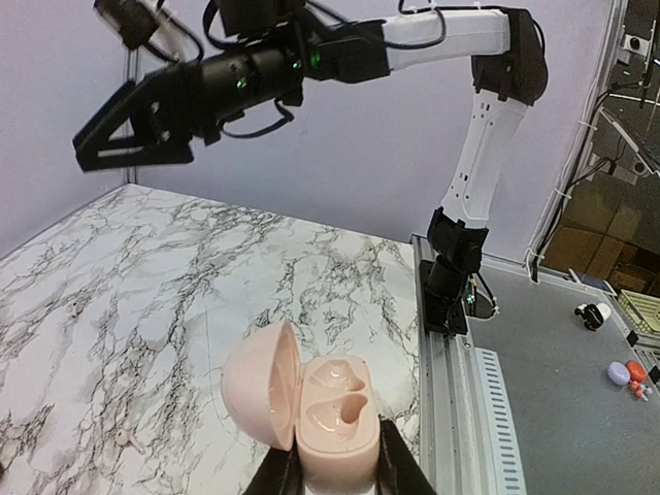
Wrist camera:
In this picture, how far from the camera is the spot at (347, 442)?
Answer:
7 cm
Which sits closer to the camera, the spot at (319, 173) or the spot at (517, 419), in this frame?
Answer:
the spot at (517, 419)
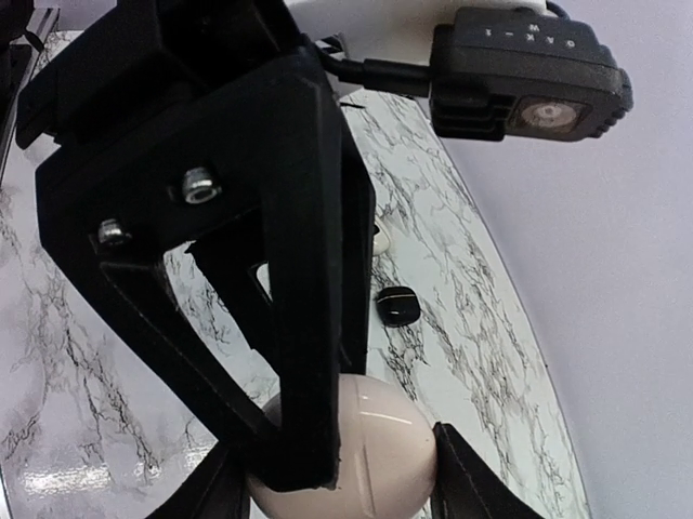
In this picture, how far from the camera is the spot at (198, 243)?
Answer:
13 cm
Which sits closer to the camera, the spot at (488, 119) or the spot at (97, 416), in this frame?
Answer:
the spot at (488, 119)
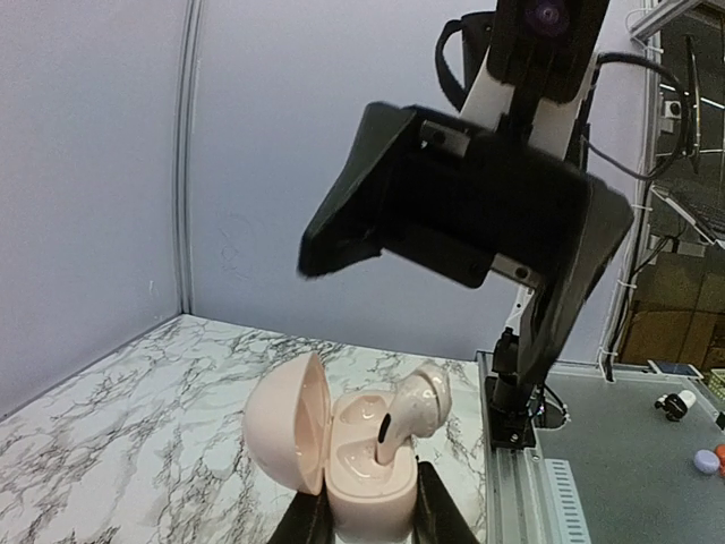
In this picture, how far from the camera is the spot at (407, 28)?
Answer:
65 cm
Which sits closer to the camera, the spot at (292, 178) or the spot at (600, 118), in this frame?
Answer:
the spot at (600, 118)
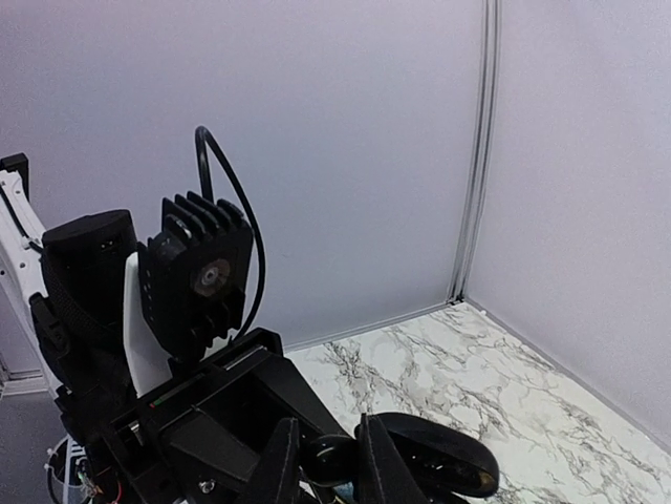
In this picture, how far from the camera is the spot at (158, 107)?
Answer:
46 cm
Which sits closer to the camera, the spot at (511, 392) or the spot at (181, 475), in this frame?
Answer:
the spot at (181, 475)
